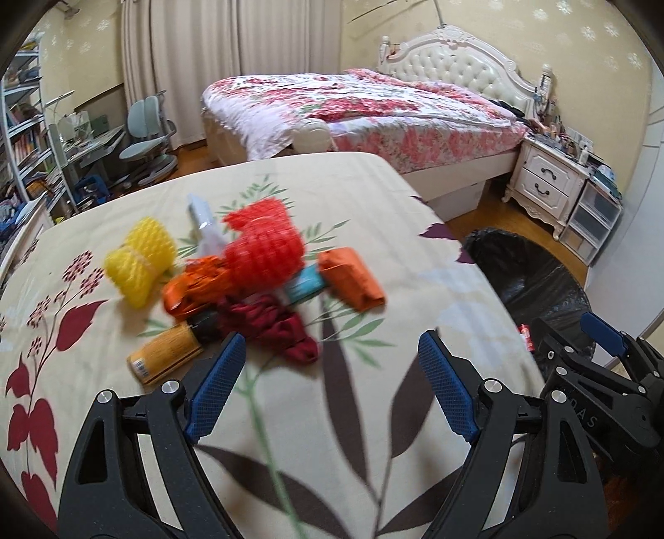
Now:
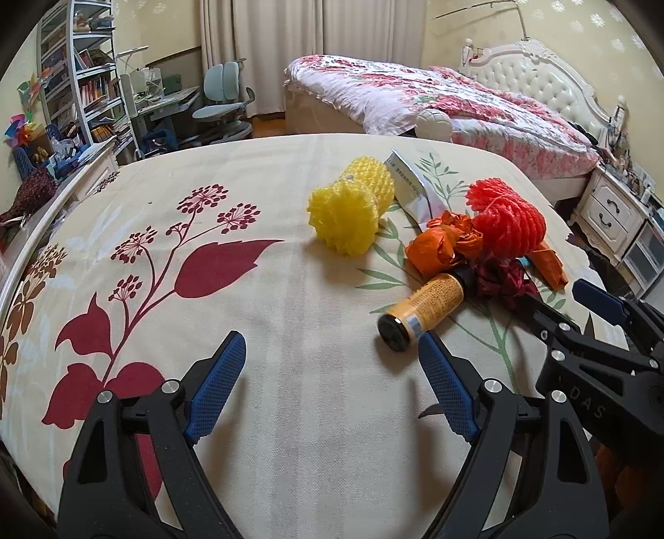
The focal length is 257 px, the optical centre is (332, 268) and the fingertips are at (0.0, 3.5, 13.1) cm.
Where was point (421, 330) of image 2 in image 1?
[146, 374]
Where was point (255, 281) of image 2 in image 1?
[89, 336]
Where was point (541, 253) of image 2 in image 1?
[332, 270]
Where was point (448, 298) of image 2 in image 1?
[174, 346]
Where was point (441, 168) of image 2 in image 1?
[268, 190]
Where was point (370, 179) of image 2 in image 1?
[138, 241]
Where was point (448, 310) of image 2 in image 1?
[178, 355]
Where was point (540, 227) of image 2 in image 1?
[285, 250]
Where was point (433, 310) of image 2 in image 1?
[156, 357]
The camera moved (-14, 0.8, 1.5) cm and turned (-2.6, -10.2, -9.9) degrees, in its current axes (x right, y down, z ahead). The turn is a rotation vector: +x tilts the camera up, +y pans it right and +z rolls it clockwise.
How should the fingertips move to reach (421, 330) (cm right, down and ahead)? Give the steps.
Match in image 1: (146, 374)
Lens distortion: too large to triangulate
Depth by eye ≈ 11.8 cm
Right of the camera ≈ 4.3 cm
Down from the camera ≈ 3.1 cm
From the fingertips = (right, down, depth) − fingertips = (4.3, 3.1, 11.8) − (0.0, 3.5, 13.1) = (4.3, -0.4, -1.3) cm
Would the fingertips close on that exact spot? maybe
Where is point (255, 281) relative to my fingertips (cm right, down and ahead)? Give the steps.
Match in image 1: (89, 336)
Lens distortion: too large to triangulate
Depth by eye ≈ 16.3 cm
Right of the camera ≈ -5.1 cm
Down from the camera ≈ 0.9 cm
From the fingertips = (right, down, depth) − fingertips = (-5.1, 0.9, 16.3) − (0.0, 3.5, 13.1) = (-5.1, -2.6, 3.2) cm
Would the fingertips close on that exact spot? no
